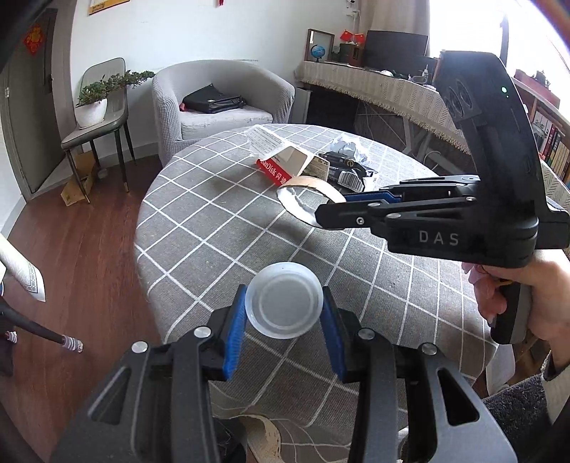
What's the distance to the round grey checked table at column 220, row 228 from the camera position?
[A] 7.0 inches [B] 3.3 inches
A
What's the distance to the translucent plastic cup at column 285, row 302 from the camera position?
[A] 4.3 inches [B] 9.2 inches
A
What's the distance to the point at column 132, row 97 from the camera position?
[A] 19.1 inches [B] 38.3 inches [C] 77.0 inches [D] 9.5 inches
B
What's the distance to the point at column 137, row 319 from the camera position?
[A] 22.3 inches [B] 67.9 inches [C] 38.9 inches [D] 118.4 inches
A
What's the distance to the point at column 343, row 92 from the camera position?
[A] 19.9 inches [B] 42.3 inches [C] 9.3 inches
B
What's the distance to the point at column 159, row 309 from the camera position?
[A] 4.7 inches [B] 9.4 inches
A
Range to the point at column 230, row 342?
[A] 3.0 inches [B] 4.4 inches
A
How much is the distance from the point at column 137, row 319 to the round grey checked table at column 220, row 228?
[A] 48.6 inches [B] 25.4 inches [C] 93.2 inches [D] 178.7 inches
B
